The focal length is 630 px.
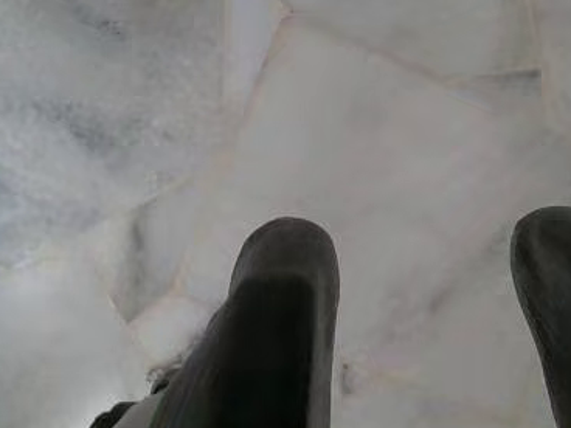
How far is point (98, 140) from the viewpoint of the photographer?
0.658 metres

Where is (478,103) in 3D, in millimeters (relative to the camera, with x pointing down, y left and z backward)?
(-120, -210, -662)

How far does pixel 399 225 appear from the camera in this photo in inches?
25.76

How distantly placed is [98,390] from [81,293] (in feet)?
0.320

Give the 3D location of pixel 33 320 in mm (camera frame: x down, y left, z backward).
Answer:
(106, 250, -648)

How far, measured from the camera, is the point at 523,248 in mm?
102

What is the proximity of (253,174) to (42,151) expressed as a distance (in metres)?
0.214

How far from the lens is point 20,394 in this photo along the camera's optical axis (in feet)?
2.113

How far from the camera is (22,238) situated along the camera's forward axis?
0.653 meters

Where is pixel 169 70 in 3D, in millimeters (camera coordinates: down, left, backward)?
(-148, 118, -662)

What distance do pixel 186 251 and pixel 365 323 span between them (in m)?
0.198

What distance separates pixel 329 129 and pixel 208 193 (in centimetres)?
14.2

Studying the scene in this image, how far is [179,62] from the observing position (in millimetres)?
662

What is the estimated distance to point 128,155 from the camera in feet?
2.157

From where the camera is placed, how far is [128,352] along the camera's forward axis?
646 mm

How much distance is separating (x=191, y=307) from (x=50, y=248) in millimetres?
153

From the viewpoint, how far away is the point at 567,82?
2.178ft

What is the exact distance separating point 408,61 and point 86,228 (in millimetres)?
379
